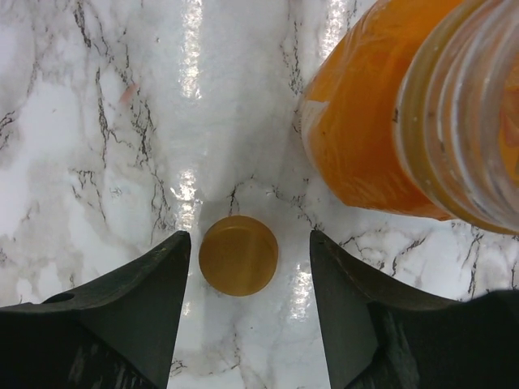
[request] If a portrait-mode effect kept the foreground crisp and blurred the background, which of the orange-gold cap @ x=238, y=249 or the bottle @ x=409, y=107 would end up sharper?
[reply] the bottle
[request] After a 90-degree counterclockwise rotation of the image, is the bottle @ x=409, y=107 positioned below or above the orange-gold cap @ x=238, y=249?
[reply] above
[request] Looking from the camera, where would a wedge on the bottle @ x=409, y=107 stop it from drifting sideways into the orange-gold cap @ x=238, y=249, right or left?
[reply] left
